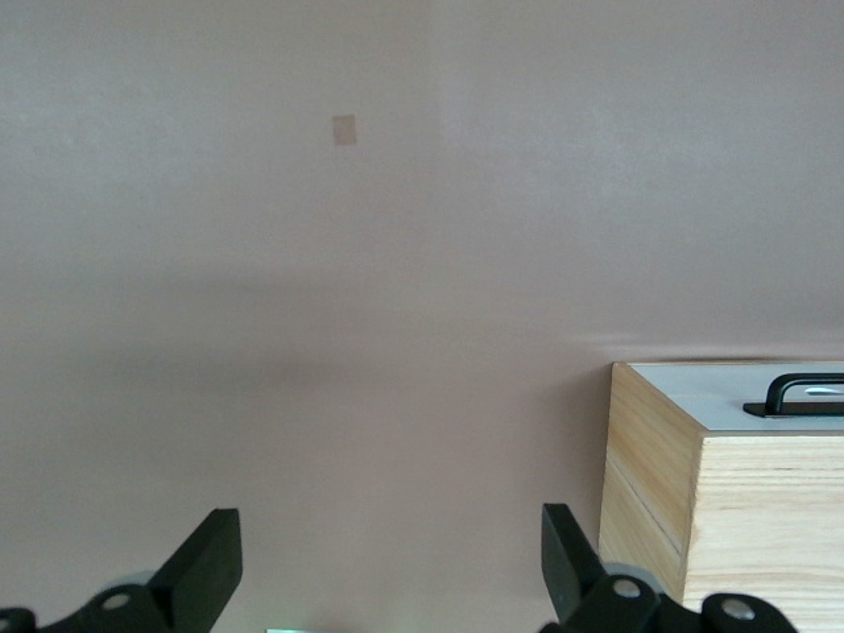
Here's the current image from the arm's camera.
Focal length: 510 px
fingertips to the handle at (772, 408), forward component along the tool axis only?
28.0 cm
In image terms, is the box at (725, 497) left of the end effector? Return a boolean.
false
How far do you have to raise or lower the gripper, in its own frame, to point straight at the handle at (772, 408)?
3.8 cm down
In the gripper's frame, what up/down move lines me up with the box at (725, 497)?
10.4 cm down
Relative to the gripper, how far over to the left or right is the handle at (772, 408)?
31.5 cm to the right
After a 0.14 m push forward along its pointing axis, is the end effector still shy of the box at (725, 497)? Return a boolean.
true
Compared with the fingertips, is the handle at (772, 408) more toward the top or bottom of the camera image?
top
